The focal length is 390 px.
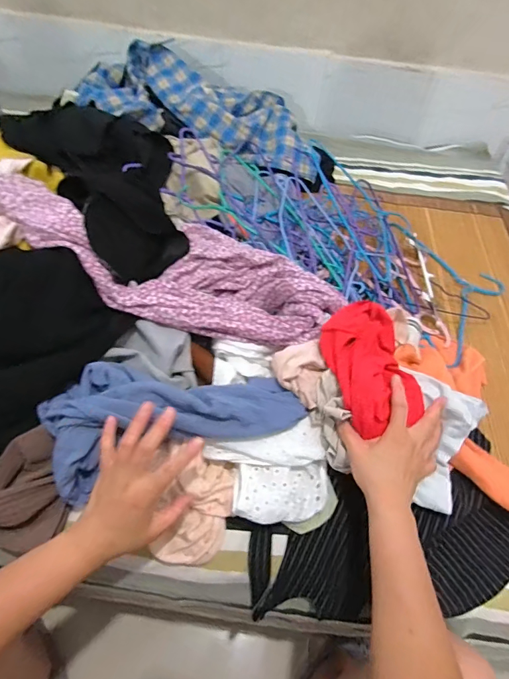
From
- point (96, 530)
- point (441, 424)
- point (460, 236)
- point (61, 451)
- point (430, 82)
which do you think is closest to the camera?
point (96, 530)

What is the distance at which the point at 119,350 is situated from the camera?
20.88 inches

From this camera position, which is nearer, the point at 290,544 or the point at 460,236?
the point at 290,544

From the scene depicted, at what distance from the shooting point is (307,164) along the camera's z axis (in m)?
1.000

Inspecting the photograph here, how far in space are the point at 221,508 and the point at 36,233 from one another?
0.444m

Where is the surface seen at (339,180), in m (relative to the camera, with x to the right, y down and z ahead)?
(0.232, -0.435, 1.068)

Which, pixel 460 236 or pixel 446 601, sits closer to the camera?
pixel 446 601

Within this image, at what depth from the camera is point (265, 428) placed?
49.7 cm

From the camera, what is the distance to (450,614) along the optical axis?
0.486m

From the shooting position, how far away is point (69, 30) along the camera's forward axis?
45.19 inches

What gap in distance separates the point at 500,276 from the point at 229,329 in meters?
0.716

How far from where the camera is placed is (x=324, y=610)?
489 millimetres

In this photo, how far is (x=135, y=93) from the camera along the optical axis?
3.303ft

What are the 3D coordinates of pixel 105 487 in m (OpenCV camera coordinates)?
(-0.164, 0.162, 0.429)

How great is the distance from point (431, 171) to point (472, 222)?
10.32 inches

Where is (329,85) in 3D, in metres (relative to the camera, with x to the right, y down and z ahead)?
(0.228, -0.776, 1.199)

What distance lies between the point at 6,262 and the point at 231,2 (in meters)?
1.037

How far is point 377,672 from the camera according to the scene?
13.68 inches

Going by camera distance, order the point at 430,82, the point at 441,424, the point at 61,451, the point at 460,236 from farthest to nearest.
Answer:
the point at 430,82, the point at 460,236, the point at 441,424, the point at 61,451

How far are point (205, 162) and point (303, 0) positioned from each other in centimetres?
68.5

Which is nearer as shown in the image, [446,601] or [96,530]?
[96,530]

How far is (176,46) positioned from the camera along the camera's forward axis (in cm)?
109.6

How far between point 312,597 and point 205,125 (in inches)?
39.41
